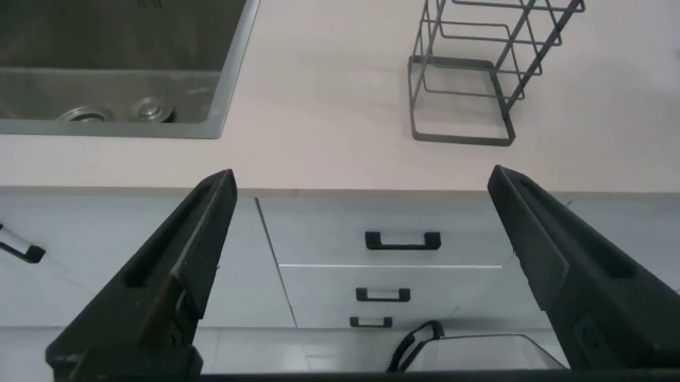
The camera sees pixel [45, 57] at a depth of 70 centimetres.
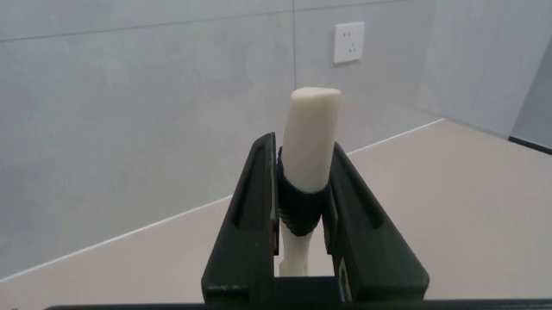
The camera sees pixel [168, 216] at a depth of 58 centimetres.
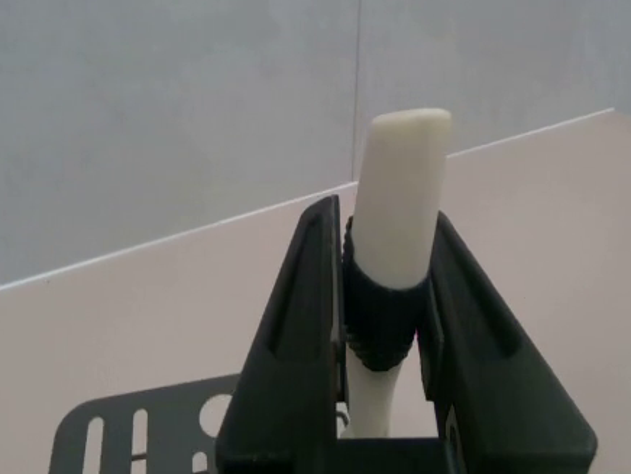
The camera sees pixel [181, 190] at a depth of 58 centimetres.
